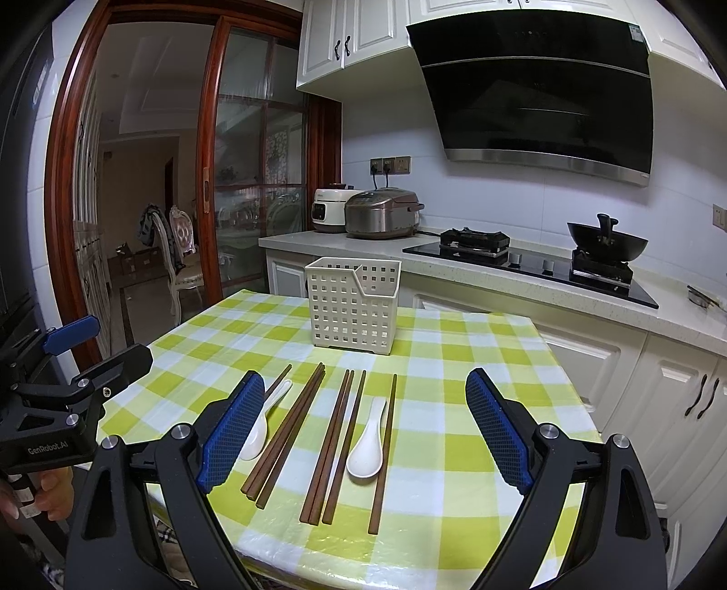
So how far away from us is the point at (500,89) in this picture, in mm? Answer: ~718 mm.
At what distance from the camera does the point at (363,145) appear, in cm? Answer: ~145.4 cm.
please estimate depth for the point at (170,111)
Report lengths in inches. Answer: ~118.1 in.
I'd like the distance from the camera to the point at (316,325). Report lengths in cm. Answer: ~48.9 cm.
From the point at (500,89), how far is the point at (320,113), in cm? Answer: ~113.9 cm.
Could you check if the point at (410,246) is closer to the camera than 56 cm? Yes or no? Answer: No.
